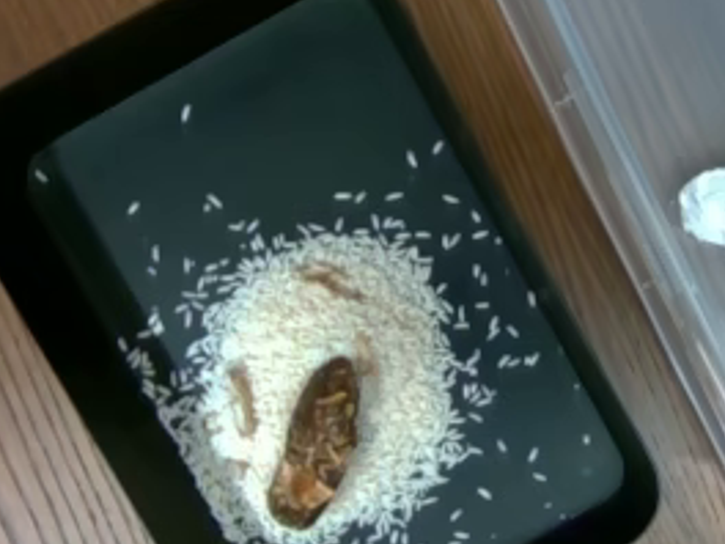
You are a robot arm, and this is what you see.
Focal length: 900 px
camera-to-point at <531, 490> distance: 37.5 cm
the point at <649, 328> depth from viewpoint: 36.7 cm
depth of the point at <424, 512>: 38.2 cm
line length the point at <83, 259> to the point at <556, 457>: 21.5 cm
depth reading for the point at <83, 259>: 40.7 cm
